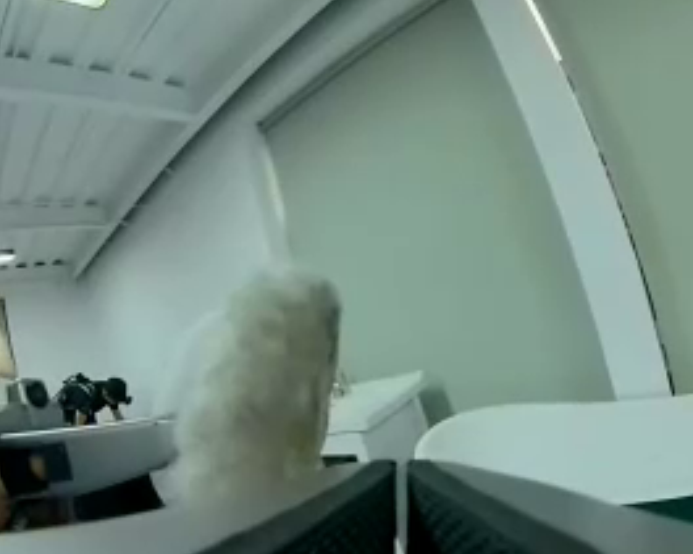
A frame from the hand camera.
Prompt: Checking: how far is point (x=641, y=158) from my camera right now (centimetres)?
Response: 117.4

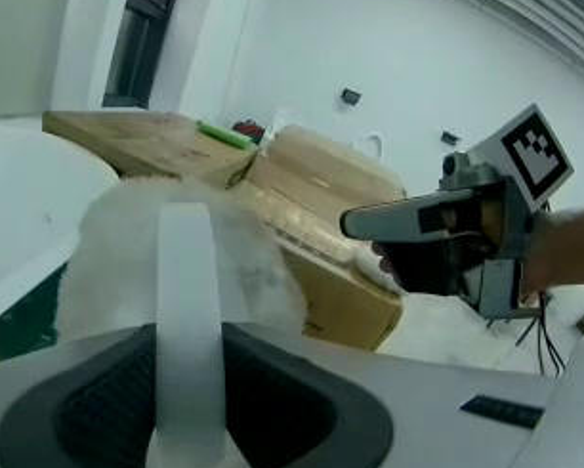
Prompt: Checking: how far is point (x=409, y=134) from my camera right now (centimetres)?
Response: 300.0

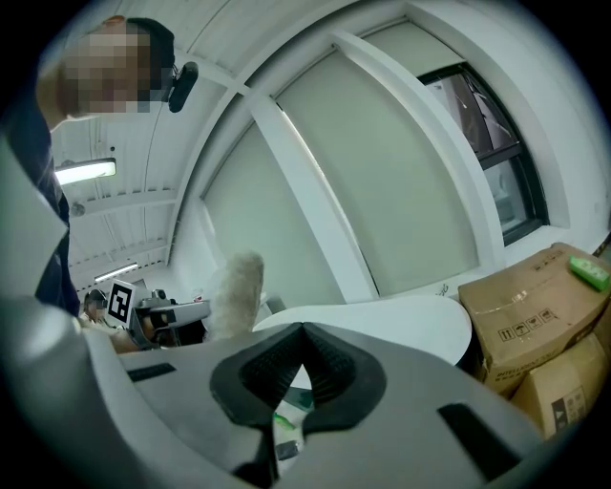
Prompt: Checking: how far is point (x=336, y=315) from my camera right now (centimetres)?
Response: 92.6

